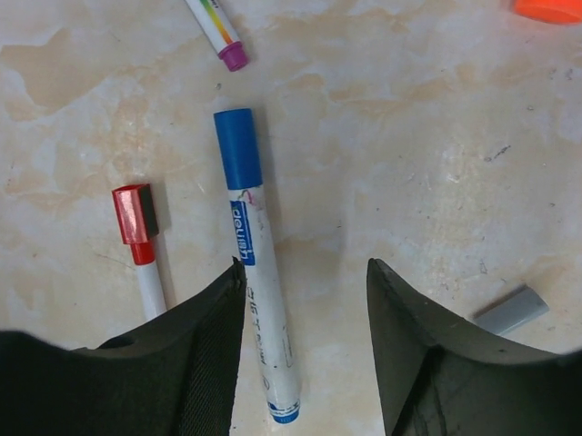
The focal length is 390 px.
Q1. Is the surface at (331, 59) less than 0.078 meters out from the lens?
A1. No.

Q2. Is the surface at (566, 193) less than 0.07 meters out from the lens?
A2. No.

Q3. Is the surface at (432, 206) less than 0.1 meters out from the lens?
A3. No.

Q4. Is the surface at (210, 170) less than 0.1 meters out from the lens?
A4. No.

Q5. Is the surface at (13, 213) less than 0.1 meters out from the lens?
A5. No.

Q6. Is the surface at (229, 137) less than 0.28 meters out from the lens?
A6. Yes.

